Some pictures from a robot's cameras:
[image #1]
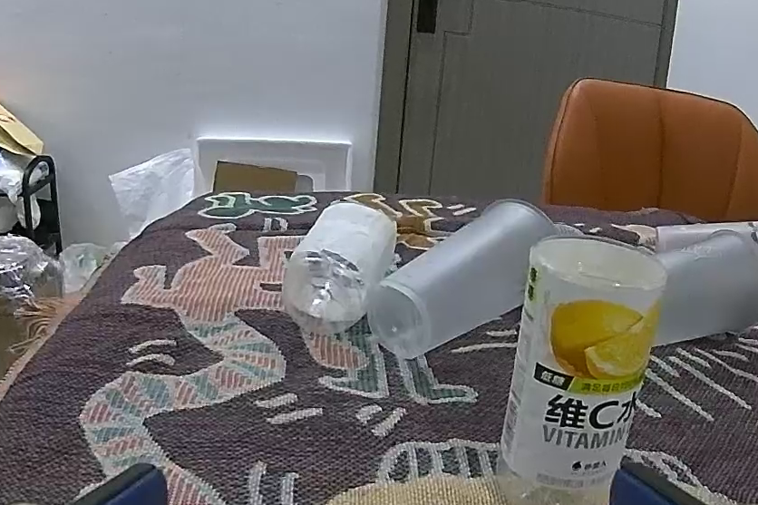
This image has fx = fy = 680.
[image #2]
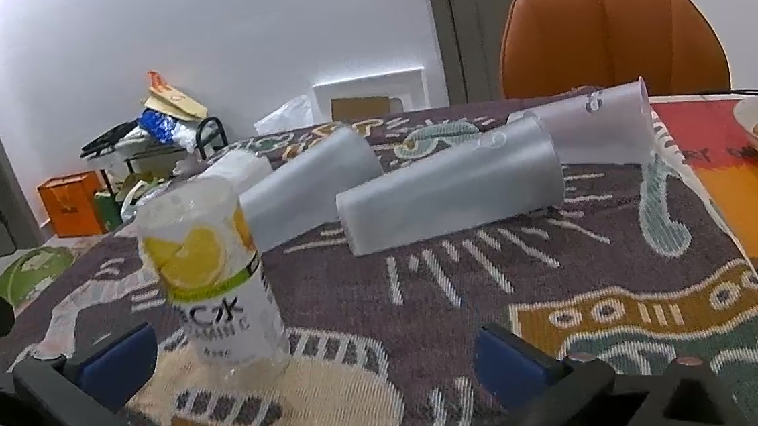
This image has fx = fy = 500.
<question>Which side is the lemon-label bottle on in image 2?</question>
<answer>left</answer>
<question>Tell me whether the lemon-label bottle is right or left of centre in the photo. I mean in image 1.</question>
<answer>right</answer>
